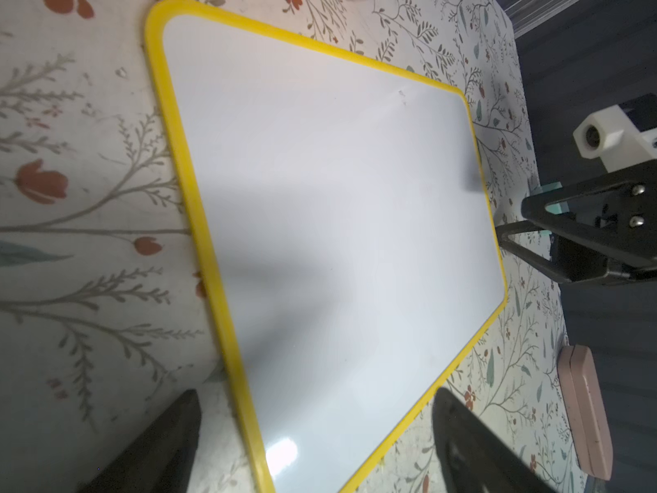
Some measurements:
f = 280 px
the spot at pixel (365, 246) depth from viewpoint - 6.4 inches.
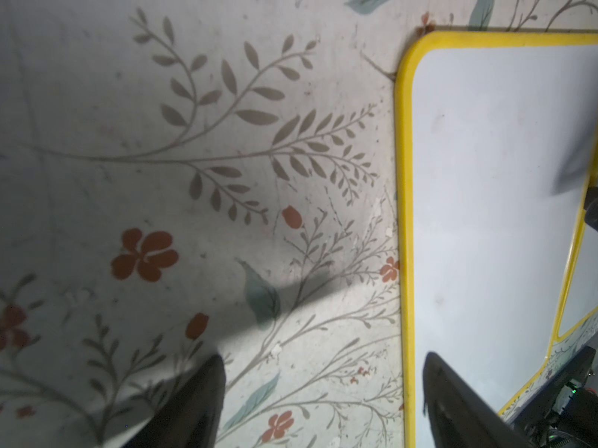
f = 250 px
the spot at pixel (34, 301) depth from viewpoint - 2.9 inches.
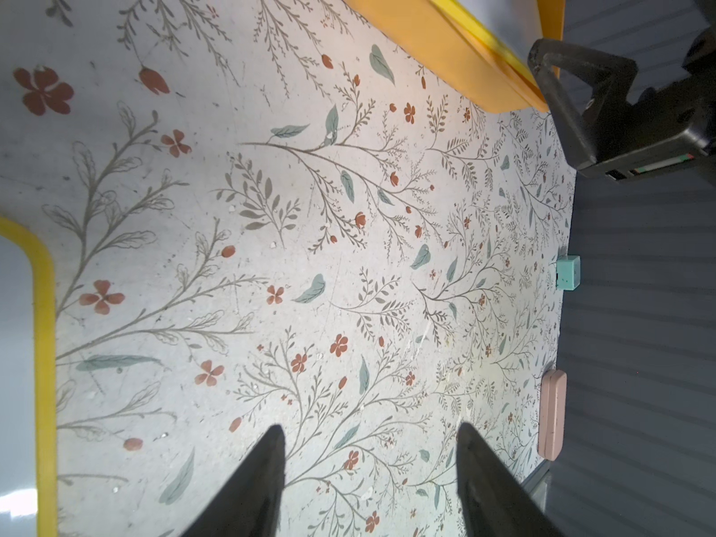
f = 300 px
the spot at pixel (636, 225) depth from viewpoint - 24.9 inches.
